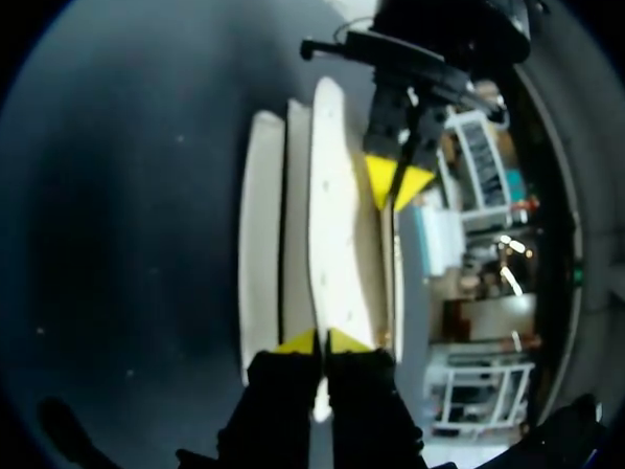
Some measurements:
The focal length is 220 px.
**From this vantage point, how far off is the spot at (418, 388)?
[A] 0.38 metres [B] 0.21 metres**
[A] 0.38 metres

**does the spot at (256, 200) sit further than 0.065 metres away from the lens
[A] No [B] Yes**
[B] Yes

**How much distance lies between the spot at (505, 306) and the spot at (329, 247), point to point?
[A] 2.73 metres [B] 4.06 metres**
[B] 4.06 metres

